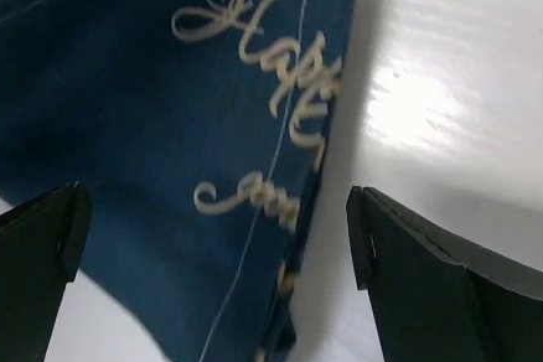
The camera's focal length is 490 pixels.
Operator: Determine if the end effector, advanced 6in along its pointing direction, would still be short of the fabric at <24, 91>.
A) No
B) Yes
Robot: A
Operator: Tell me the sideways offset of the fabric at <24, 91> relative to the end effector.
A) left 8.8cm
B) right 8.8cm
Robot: A
